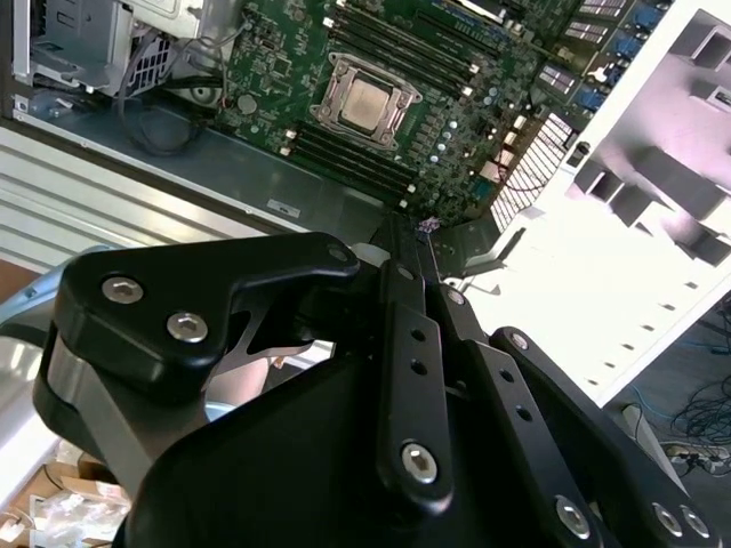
Between the surface at x=315, y=296 and the surface at x=687, y=112, the lens is nearest to the surface at x=315, y=296.
The cpu cover at x=329, y=105 lies at roughly 472 millimeters from the camera.
The distance from the camera to the surface at x=487, y=291 is 411 millimeters.
The z-distance from the camera to the surface at x=699, y=442 is 1992 millimeters.
Taking the surface at x=567, y=402 as the reference, the surface at x=39, y=117 is farther away by 253 millimeters.
The surface at x=516, y=190 appears at a camera distance of 423 millimeters.
